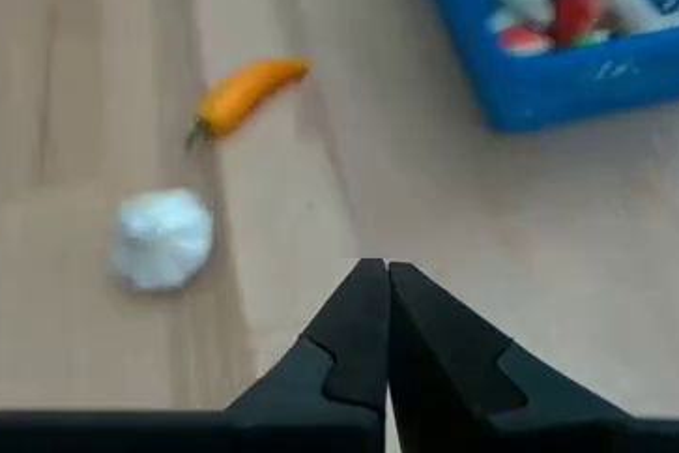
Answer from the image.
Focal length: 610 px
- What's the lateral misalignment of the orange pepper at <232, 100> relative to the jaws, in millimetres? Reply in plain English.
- I'd say 52mm left.
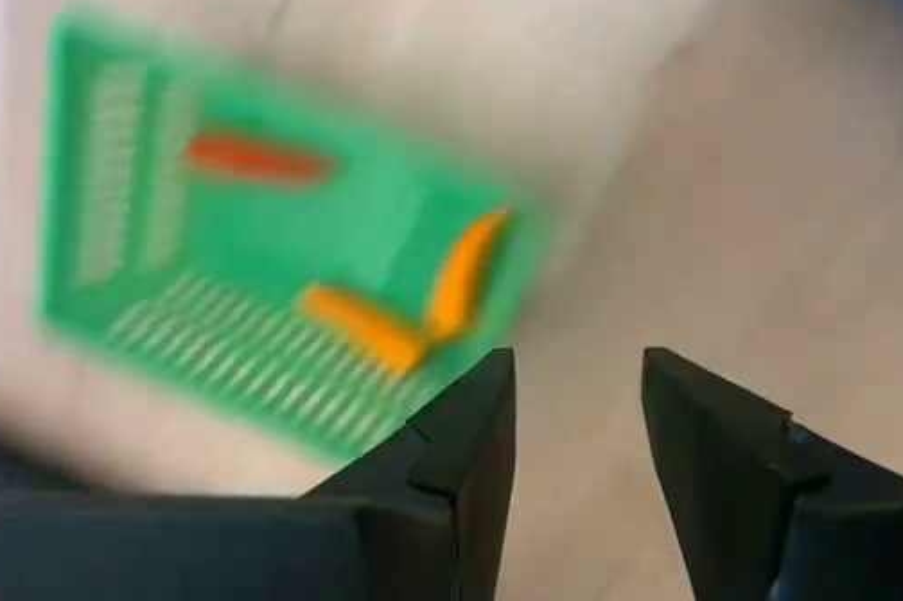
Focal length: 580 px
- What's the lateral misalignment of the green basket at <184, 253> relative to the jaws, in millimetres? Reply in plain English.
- I'd say 150mm left.
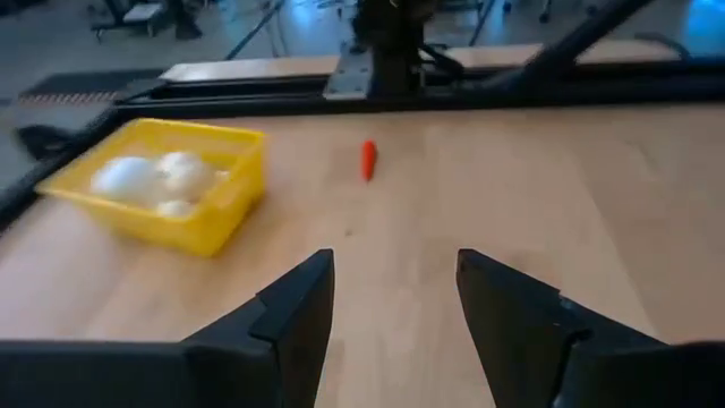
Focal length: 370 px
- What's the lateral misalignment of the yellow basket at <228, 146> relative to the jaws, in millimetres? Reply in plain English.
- I'd say 143mm left.
